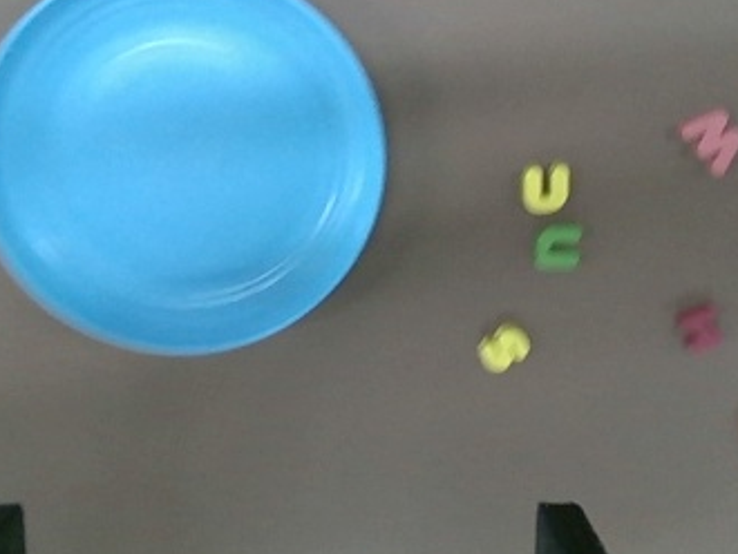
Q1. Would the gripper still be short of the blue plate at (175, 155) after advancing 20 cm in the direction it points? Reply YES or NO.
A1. YES

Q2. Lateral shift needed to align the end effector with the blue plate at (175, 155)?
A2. left: 7.2 cm

